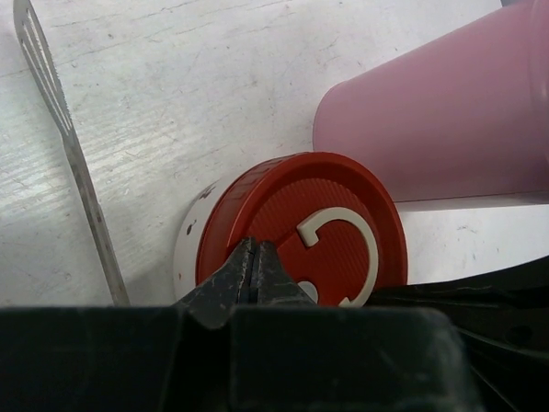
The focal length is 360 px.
| the spot at x=79, y=158 camera distance | 17.0 cm |
| measured depth of the spot at x=52, y=291 | 16.1 cm |
| depth to the spot at x=23, y=219 | 15.6 cm |
| the spot at x=14, y=140 distance from viewpoint | 15.6 cm |
| estimated 3D distance, the spot at x=14, y=140 to the spot at x=79, y=158 | 2.7 cm |
